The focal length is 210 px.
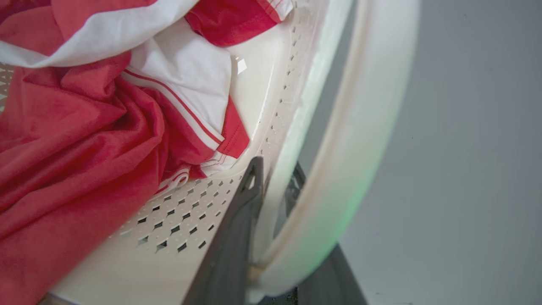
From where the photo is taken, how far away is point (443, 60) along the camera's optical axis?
1.164ft

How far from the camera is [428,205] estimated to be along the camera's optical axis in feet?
1.17

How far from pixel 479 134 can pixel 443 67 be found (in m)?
0.14

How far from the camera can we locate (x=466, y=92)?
0.35 m

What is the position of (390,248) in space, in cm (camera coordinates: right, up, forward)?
(20.2, -16.5, 34.3)

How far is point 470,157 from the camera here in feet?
1.18

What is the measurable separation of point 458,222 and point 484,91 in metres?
0.24

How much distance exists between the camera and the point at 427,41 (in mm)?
354

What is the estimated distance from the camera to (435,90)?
359 mm

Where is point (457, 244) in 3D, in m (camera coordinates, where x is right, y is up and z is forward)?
(0.334, -0.167, 0.355)

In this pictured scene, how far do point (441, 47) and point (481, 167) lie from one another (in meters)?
0.23

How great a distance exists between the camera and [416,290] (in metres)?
0.35

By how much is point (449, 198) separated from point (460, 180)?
0.04 m

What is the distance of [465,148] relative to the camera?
0.36m

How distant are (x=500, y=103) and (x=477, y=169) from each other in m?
0.12

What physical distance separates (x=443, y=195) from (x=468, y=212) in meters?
0.05

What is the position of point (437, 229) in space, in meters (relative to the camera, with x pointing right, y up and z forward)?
(0.297, -0.140, 0.358)

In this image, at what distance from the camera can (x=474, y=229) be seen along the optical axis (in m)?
0.35
